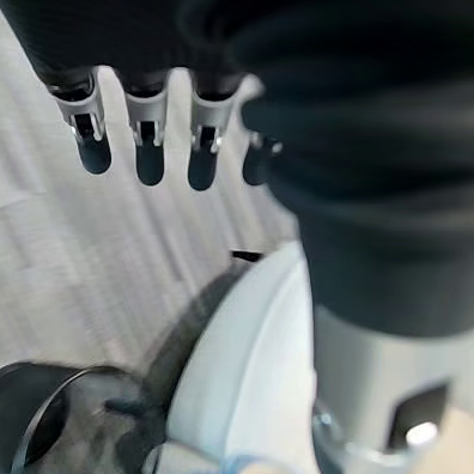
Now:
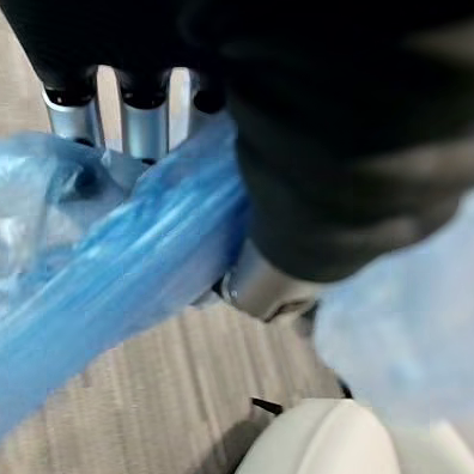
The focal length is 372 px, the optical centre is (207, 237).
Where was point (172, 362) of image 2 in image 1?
[129, 227]
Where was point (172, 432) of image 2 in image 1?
[143, 295]
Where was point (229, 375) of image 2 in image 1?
[202, 233]
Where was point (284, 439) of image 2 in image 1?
[261, 285]
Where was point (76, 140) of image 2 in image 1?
moved
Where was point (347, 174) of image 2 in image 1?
on the gripper
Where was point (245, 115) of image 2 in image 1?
on the gripper
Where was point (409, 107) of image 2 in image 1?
on the gripper
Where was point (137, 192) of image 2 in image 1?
moved
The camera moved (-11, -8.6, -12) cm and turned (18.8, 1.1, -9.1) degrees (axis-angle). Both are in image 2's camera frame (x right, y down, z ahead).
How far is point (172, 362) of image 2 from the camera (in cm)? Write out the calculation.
In image 1: (129, 227)
Lens distortion: small
Without the rotation = (129, 227) rotated by (-18.8, -1.1, 9.1) degrees = (111, 339)
Shift in x = 111 - 172 = -61 px
Pixels from centre = 111 - 207 = -96 px
Depth = (focal length · move right - pixels from centre · move ahead) / shift = (372 · (-11) - (-96) · (-12)) / (-61) = (-4092 - 1152) / (-61) = -5244 / (-61) = 86.0 cm
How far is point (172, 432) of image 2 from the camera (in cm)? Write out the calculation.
In image 1: (143, 295)
Lens distortion: small
Without the rotation = (143, 295) rotated by (-18.8, -1.1, 9.1) degrees = (108, 418)
Shift in x = 108 - 172 = -64 px
Pixels from centre = 108 - 207 = -99 px
Depth = (focal length · move right - pixels from centre · move ahead) / shift = (372 · (-11) - (-99) · (-12)) / (-64) = (-4092 - 1188) / (-64) = -5280 / (-64) = 82.5 cm
